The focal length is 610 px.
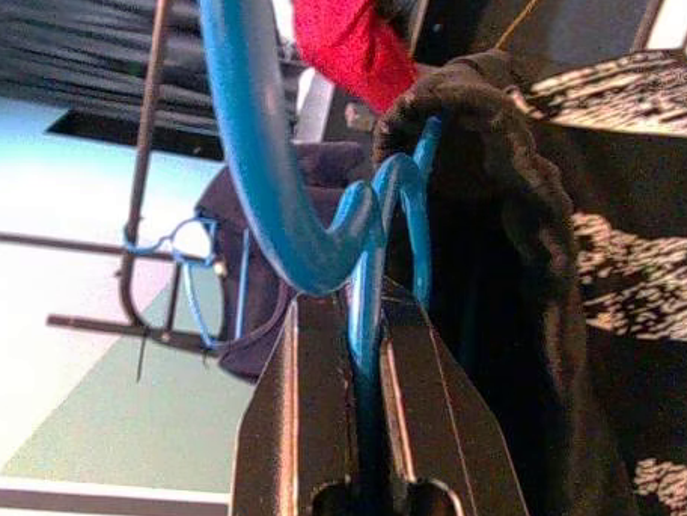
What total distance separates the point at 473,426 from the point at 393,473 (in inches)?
0.44

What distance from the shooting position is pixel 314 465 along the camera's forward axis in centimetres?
6.6

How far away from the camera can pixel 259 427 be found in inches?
2.81

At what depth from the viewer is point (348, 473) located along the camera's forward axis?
0.07 meters

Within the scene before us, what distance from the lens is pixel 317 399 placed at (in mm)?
73

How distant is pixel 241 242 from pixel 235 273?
42 millimetres

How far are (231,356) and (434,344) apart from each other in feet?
2.34

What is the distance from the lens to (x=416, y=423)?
0.235 feet

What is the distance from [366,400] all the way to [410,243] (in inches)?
1.56

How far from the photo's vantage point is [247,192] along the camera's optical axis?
0.05 m

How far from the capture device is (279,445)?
0.07m

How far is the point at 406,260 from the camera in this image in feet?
0.36

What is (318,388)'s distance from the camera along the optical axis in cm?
7.4

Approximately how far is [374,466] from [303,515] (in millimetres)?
15

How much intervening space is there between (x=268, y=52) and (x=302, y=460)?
4.2 centimetres

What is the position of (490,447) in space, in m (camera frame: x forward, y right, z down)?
(0.072, 0.016, 0.021)

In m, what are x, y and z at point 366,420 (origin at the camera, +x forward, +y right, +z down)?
(0.077, 0.003, 0.020)

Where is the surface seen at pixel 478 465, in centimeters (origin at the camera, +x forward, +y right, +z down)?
(7.0, 1.4, 2.2)
